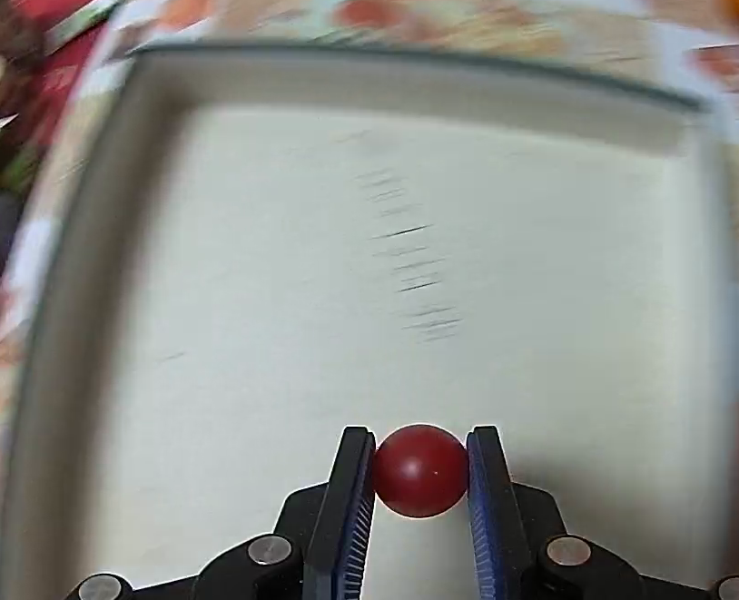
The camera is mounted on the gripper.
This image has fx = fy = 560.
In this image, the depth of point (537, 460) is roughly 16 centimeters.
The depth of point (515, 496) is 9 centimeters.
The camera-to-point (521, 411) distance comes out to 16 centimeters.
